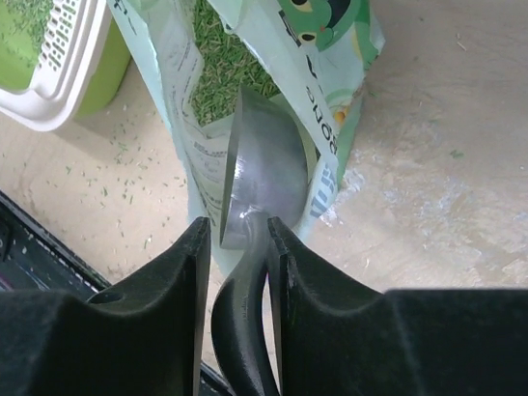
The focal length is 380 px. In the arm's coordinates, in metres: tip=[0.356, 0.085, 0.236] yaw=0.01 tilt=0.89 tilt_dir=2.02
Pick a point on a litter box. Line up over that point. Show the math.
Litter box: pixel (64, 81)
Where the gripper would land: (354, 174)
Offset right in the image ~ -0.265 m
Offset up in the image ~ 0.092 m
Image right, in the arm's axes = (cos(yaw), sin(yaw)) = (cos(0.01), sin(0.01)) = (1.000, 0.010)
Image up, in the arm's axes = (-sin(yaw), cos(yaw)) = (-0.010, 1.000)
Move = offset right * image right + offset up * image up = -0.265 * (1.000, 0.010) + 0.092 * (-0.010, 1.000) = (-0.266, 0.089) m
New position = tip + move = (0.356, 0.085) + (-0.266, 0.089) = (0.090, 0.174) m
Length of the move = sqrt((-0.266)**2 + 0.089**2) = 0.280 m
Lined up already (within 0.02 m)? 0.280 >= 0.02, so no
